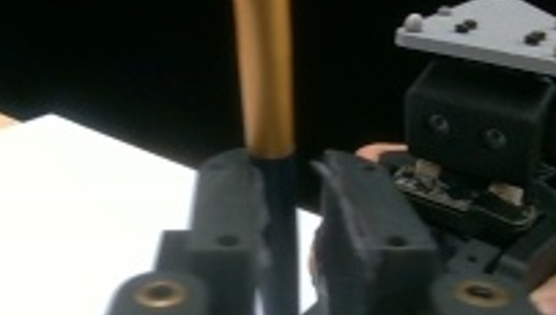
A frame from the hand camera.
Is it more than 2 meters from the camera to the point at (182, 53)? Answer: no
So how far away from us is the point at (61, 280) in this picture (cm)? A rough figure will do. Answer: Its depth is about 35 centimeters.
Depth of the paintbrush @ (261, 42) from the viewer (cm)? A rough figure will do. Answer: That's 9 centimeters.
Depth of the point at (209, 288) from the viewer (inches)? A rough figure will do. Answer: Around 3 inches.
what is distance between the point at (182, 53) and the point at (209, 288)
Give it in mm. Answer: 1250 millimeters
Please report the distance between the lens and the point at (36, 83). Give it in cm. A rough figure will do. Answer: 142 centimeters, roughly.
